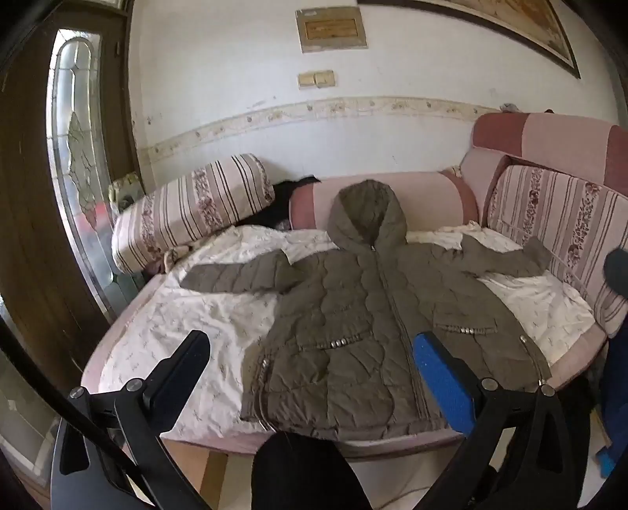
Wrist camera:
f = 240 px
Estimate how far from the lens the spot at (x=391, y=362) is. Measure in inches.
14.1 in
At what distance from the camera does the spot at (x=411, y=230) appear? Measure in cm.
90.8 cm
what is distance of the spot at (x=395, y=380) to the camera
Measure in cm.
32.6 cm
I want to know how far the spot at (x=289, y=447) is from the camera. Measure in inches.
10.3 in
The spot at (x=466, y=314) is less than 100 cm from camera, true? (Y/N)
Y
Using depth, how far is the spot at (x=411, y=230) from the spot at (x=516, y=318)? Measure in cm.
57.3 cm
